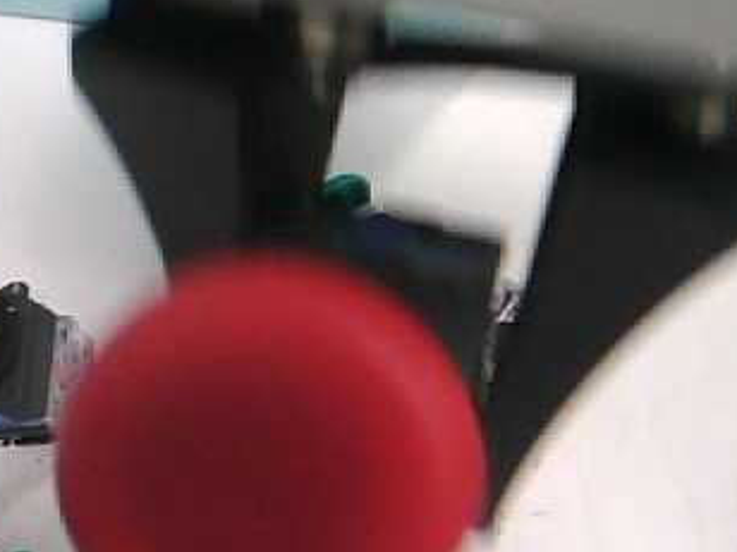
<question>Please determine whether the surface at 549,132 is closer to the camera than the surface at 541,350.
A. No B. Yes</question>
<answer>A</answer>
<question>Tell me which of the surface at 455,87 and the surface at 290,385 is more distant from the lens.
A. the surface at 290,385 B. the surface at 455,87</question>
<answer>B</answer>
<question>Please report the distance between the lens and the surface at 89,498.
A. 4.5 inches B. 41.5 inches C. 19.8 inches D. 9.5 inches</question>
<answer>A</answer>
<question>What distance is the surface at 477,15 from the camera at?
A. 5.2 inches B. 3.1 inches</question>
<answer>B</answer>
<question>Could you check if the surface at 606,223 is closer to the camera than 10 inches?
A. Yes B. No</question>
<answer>A</answer>
